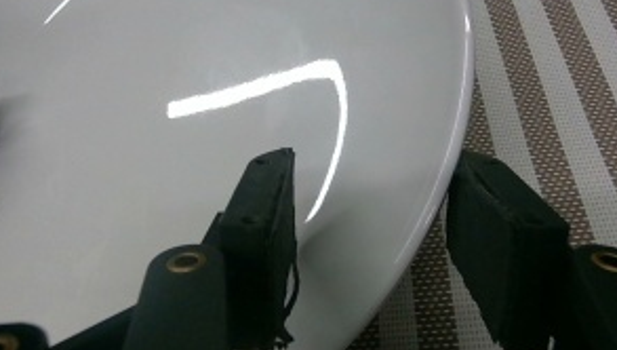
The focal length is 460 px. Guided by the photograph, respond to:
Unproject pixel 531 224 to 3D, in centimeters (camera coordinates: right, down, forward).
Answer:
(3.3, 0.7, 6.5)

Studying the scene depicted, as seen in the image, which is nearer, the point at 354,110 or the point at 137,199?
the point at 354,110

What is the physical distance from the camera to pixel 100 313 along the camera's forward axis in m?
0.108

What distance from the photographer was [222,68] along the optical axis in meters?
0.136

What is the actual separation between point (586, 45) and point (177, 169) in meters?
0.159

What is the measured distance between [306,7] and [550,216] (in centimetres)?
9.0

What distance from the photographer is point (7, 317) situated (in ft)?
0.384

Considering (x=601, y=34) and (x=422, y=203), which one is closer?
(x=422, y=203)

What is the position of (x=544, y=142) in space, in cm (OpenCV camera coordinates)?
(8.3, -1.1, 15.5)

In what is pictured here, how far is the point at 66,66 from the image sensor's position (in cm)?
16.9

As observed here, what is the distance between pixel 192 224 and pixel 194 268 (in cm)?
4.6

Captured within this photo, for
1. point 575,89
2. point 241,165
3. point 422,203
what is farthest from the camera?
point 575,89

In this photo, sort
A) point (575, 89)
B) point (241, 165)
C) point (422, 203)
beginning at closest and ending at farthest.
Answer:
point (422, 203), point (241, 165), point (575, 89)

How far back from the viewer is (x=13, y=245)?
136 mm

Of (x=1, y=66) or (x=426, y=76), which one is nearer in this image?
(x=426, y=76)

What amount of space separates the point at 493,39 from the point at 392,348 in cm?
12.9

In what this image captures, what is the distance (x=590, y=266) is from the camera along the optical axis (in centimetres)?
6.2

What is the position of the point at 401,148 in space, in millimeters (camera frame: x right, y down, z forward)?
(19, -5, 92)

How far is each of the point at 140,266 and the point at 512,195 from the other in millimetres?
86

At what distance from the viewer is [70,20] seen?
0.175 m

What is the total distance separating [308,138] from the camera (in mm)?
109

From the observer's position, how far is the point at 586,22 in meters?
0.177

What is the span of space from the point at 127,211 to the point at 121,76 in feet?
0.178
